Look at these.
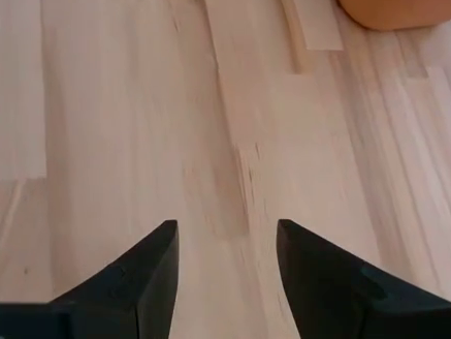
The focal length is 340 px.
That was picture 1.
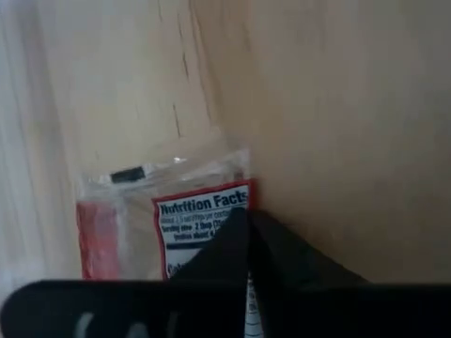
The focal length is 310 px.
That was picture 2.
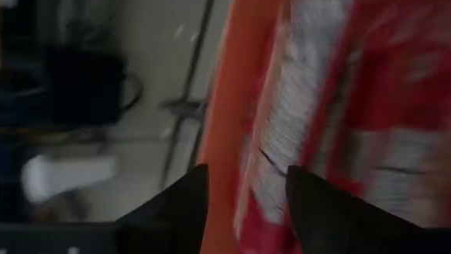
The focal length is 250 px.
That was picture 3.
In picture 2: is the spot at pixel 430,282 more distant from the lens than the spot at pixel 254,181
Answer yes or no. no
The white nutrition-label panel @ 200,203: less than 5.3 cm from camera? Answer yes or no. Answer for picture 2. no
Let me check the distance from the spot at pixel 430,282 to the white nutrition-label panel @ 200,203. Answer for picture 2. 7.5 cm
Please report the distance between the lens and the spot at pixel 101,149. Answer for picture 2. 14.4 cm
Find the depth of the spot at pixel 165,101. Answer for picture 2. 11.7 cm
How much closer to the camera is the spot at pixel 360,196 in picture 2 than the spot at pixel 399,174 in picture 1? 24.0 cm
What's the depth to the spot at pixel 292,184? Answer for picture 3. 9.4 cm
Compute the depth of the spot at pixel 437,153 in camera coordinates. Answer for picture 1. 34.3 cm
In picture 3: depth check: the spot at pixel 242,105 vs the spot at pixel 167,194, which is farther the spot at pixel 242,105
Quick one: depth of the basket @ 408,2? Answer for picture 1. 31.1 cm
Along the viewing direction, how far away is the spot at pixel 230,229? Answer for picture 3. 20.8 cm
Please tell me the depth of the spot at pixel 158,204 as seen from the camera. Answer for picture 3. 6.8 cm
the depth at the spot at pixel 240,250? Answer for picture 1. 25.1 cm
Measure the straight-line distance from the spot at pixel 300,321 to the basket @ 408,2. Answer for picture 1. 32.5 cm
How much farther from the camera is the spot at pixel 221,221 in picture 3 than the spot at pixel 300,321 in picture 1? 12.0 cm
